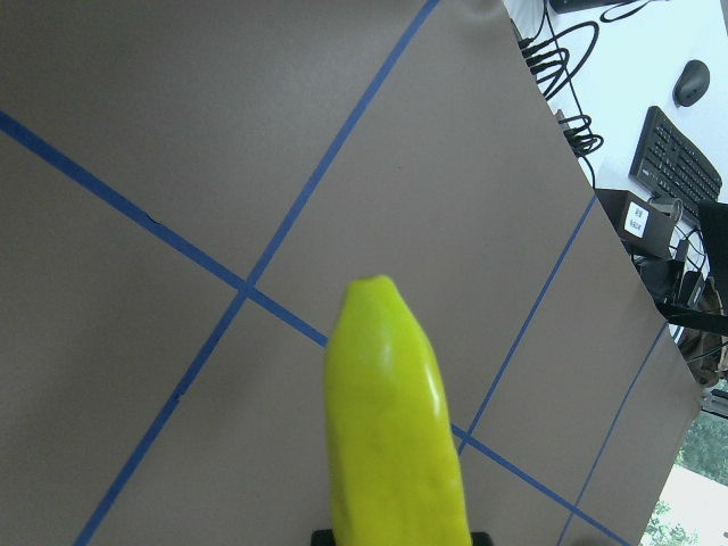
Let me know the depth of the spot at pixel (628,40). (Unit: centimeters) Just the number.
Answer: 93.2
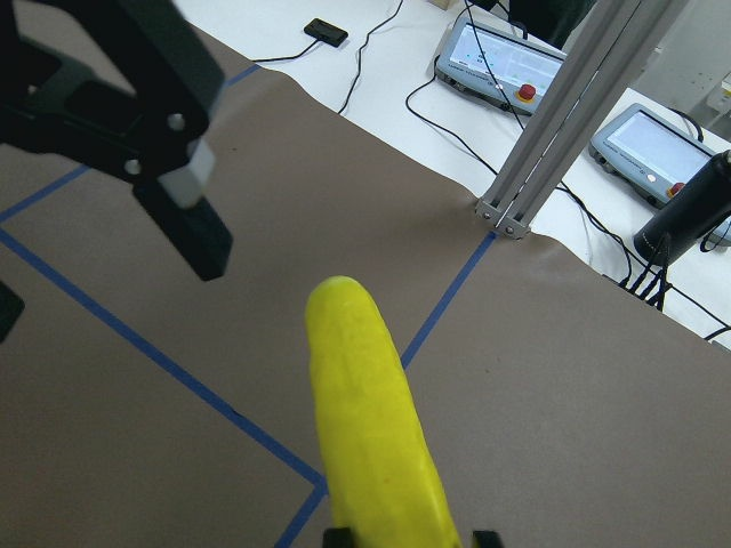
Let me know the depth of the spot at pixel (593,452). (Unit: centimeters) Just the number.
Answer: 50.3
